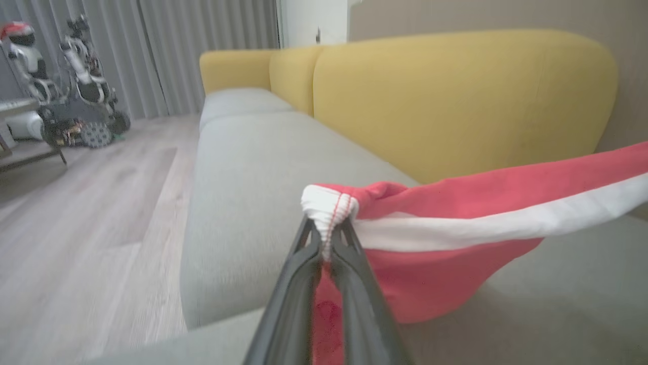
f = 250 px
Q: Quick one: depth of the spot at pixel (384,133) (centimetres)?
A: Around 79.6 cm.
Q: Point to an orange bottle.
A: Not in the image.
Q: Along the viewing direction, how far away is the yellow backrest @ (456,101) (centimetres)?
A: Around 53.5 cm.
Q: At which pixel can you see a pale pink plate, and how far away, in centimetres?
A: No pale pink plate visible.
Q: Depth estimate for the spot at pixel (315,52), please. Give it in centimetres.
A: Around 135.3 cm.
